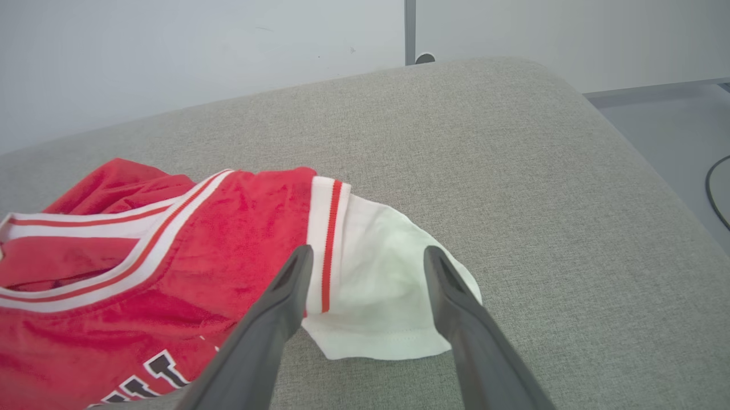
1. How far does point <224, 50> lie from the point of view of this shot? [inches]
19.9 inches.
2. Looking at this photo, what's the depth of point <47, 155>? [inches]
14.3 inches.
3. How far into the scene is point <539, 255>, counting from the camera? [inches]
7.9 inches.
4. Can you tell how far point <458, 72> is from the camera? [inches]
14.5 inches.
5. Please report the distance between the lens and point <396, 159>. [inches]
10.5 inches.
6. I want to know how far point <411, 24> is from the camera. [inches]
21.4 inches.
